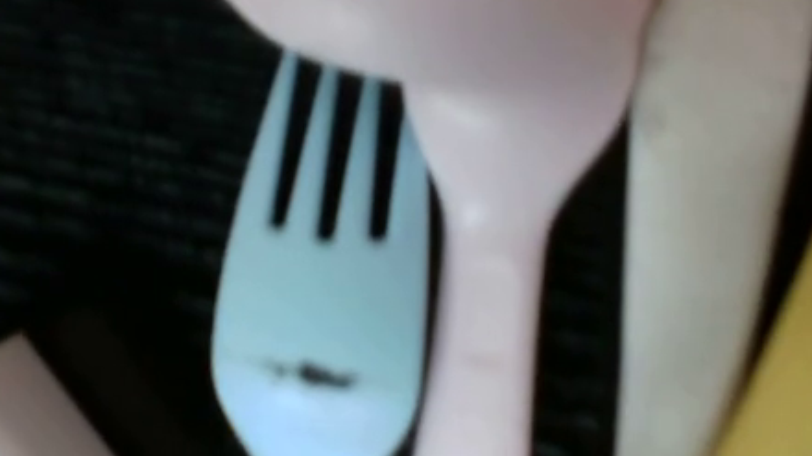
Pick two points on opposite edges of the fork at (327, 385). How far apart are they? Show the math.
Real size: about 2.8 cm
Edge pixels: (214, 379), (418, 390)
Apparent size = sqrt((418 - 214)^2 + (390 - 379)^2) = 204 px
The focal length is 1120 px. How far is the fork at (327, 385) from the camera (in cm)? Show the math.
Distance = focal length * real size / apparent size = 1120 * 2.8 / 204 = 15.4 cm
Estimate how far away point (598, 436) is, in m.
0.154
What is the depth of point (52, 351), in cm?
16.3
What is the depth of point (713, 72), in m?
0.139
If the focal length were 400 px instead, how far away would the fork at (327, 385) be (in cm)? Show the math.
Distance = focal length * real size / apparent size = 400 * 2.8 / 204 = 5.5 cm
